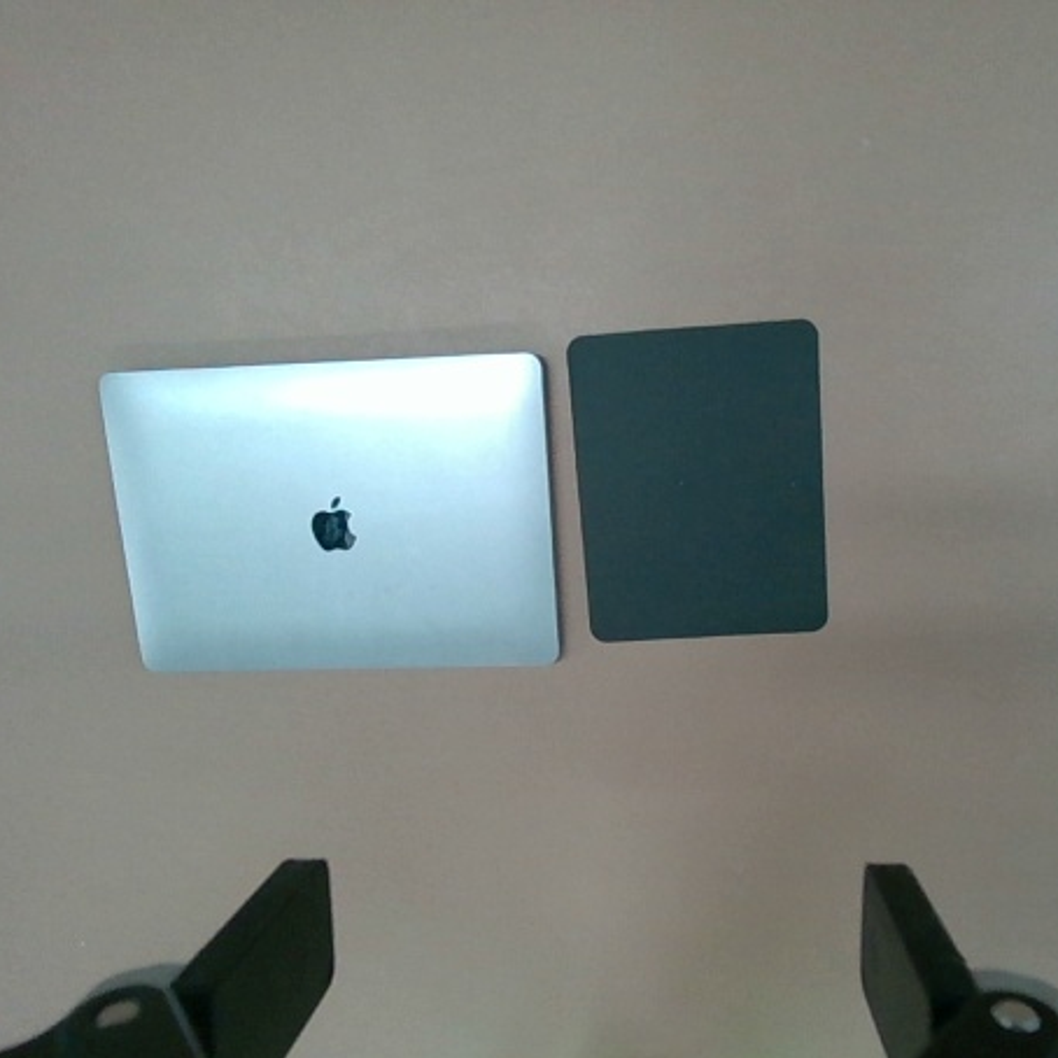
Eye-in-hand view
Question: Suppose the silver laptop gets bumped rightward in the photo. Does that move it toward the centre?
Answer: yes

Question: If you covered the right half of this photo with your hand, would most of the silver laptop still be visible?
Answer: yes

